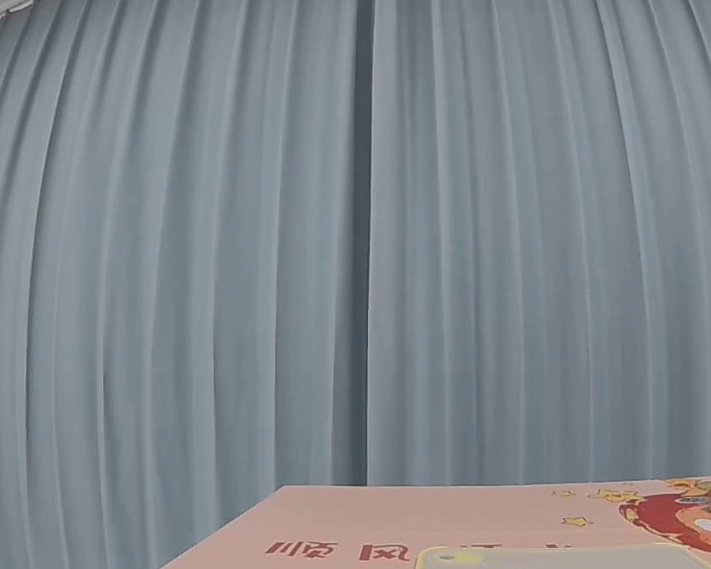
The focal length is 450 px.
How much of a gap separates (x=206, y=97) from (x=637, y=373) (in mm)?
1609

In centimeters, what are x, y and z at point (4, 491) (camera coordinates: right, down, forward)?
(-130.6, 66.8, 128.8)

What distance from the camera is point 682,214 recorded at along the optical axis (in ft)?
4.011

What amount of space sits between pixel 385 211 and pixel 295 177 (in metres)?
0.297

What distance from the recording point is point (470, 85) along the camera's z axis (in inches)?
54.54

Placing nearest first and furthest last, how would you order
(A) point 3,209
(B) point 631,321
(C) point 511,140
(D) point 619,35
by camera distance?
(B) point 631,321
(C) point 511,140
(D) point 619,35
(A) point 3,209

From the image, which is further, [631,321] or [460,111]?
[460,111]

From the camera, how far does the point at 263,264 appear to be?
1.310 m

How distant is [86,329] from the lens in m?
1.369

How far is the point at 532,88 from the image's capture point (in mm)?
1367

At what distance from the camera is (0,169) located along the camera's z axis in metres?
1.586

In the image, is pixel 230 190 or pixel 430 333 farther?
pixel 230 190

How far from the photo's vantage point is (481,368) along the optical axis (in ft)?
3.944

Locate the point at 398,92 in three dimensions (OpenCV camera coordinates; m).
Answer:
(0.126, -0.605, 1.402)

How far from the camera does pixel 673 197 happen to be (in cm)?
123.5

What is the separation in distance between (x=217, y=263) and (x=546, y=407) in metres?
1.031

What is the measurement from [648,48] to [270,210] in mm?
1414

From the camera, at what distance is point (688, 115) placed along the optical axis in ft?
4.229

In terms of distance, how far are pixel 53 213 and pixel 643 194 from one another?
1.947 meters

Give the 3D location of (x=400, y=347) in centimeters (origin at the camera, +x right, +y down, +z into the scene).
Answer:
(12.1, 16.7, 121.0)

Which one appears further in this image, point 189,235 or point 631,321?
point 189,235

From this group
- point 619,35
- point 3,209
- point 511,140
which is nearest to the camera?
point 511,140

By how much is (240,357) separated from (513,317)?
0.774 m
